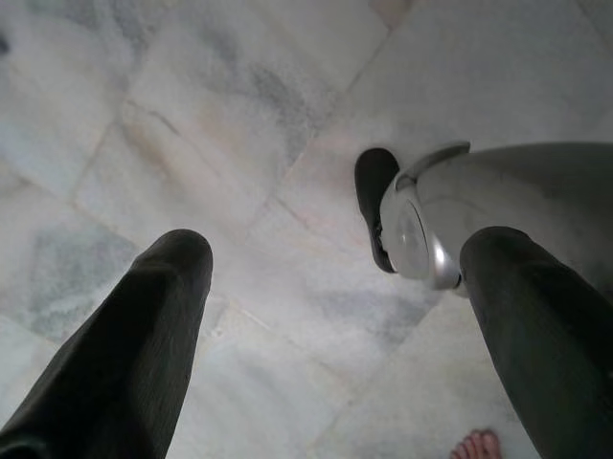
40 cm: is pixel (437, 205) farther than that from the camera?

no

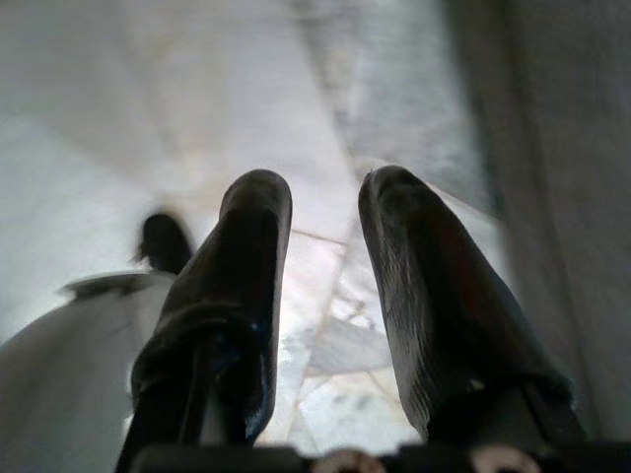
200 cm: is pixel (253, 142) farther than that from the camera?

no

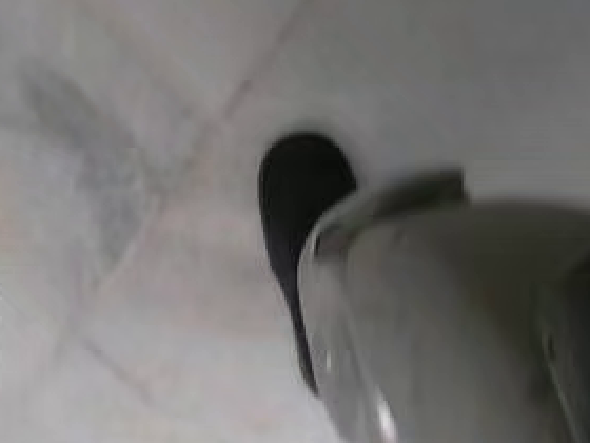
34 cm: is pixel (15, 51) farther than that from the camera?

yes

